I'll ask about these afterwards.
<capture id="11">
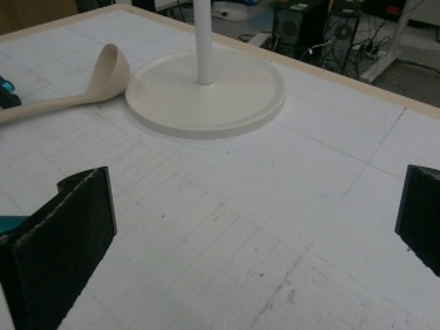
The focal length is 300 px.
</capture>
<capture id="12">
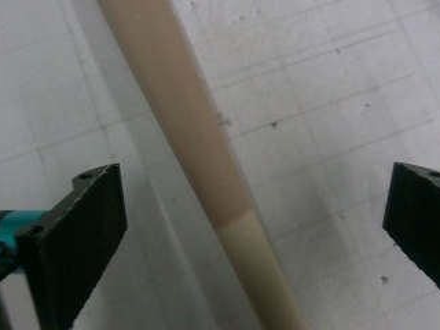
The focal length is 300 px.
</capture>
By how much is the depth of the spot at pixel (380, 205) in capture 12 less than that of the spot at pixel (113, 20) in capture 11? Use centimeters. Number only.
49.3
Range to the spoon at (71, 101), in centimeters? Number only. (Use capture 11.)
36.9
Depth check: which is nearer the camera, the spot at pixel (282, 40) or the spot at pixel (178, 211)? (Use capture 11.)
spot at pixel (178, 211)
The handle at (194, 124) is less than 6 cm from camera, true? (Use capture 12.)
nope
